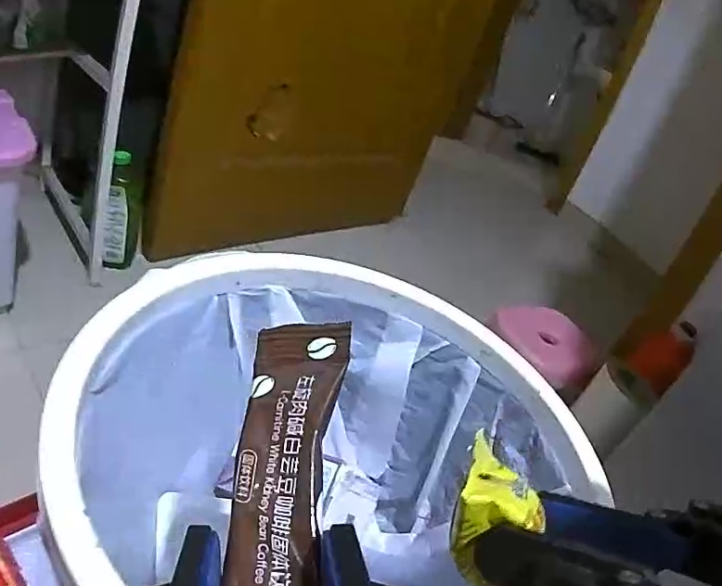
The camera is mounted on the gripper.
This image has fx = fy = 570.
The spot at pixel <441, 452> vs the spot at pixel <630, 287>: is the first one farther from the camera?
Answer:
No
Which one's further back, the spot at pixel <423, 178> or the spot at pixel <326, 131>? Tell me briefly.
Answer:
the spot at pixel <423, 178>
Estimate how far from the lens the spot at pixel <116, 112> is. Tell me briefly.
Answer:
About 0.822 meters.
